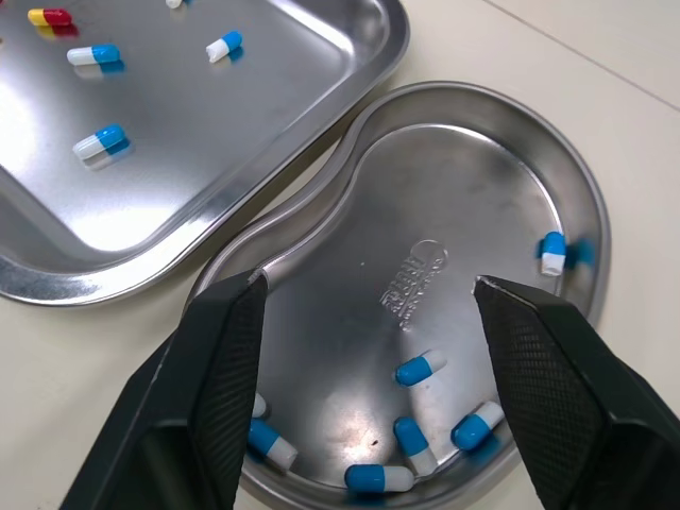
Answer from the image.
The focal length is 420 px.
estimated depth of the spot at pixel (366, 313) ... 15.7 centimetres
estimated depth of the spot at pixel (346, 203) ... 17.3 centimetres
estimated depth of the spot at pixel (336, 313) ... 15.5 centimetres
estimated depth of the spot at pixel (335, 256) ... 16.5 centimetres
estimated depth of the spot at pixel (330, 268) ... 16.2 centimetres
